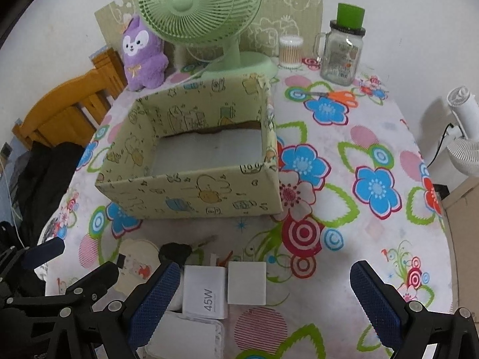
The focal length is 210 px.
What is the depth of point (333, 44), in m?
0.30
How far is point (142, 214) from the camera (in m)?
0.23
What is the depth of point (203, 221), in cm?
25.3
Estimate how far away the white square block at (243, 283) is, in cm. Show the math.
Real span ≈ 4.0 cm
Opposite edges: (227, 283), (266, 283)
Span in the image = 266 - 227 = 39 px
Distance from the camera = focal length * real span / span in the image = 210 * 4.0 / 39 = 21.5 cm
